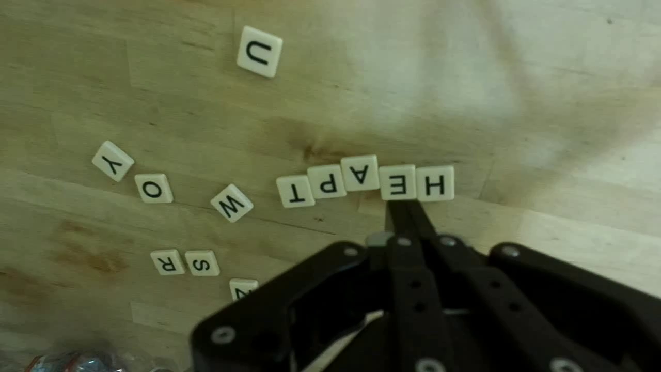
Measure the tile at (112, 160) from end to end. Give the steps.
True size: about 1.9 cm
Opposite edges: (98, 150), (126, 171)
Apparent size = sqrt((126 - 98)^2 + (171 - 150)^2) = 35 px
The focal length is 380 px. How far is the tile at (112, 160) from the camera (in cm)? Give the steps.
Depth = focal length * true size / apparent size = 380 * 1.9 / 35 = 20.6 cm
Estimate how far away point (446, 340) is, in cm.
7.5
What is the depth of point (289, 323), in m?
0.093
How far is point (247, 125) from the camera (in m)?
0.199
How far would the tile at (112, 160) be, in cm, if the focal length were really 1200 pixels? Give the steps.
Depth = focal length * true size / apparent size = 1200 * 1.9 / 35 = 65.1 cm
